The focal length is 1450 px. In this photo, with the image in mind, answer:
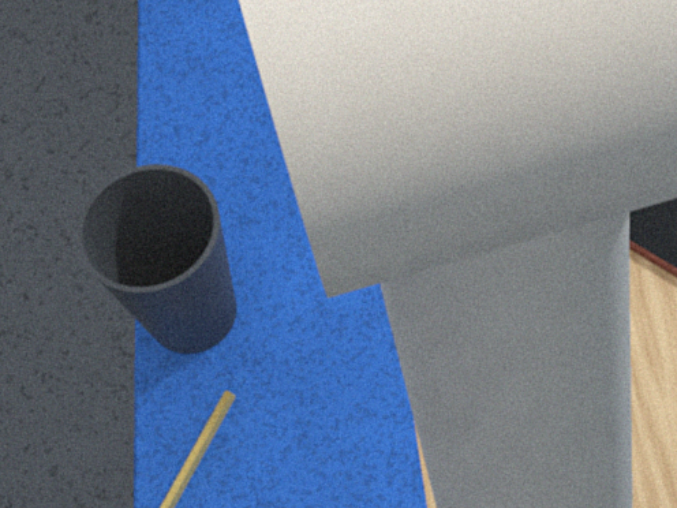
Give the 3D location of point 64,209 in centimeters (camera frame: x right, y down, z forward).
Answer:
(-36.9, -6.0, 197.6)

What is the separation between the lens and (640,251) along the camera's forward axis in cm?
82.2

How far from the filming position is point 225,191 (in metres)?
0.884

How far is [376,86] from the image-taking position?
0.896 feet

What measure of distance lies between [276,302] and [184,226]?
73mm

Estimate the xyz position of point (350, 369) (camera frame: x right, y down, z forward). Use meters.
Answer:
(0.007, 0.065, 0.819)

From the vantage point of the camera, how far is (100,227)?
2.561 ft

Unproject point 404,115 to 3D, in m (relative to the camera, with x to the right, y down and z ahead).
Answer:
(0.012, -0.026, 0.275)

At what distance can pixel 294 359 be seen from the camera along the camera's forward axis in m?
0.826

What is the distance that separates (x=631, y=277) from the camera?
2.698 ft

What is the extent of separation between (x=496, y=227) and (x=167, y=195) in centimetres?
51.3

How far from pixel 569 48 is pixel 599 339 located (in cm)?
10.8

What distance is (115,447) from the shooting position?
1.807 m

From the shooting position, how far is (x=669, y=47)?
27.6 centimetres

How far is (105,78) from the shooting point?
6.785 feet
